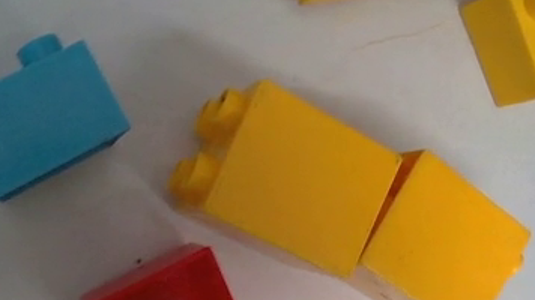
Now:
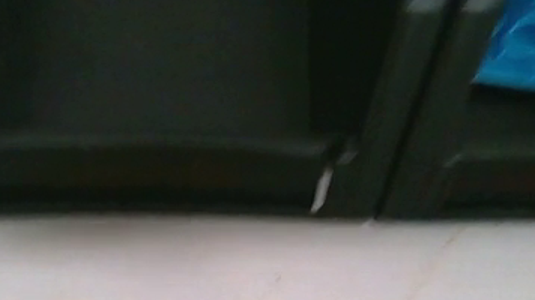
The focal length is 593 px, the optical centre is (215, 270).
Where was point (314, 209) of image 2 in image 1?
out of view
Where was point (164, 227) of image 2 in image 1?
out of view
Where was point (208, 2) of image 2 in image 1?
out of view
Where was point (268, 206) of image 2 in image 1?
out of view
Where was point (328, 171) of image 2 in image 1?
out of view
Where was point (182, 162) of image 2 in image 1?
out of view
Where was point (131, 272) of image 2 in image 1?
out of view
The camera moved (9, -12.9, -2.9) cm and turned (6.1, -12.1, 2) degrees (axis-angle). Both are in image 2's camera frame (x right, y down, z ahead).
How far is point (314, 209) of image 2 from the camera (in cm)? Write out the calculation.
Same point in image 1: out of view, so can't triangulate
Depth ~ 15.8 cm
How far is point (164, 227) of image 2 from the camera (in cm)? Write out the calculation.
Same point in image 1: out of view, so can't triangulate
Depth ~ 18.7 cm
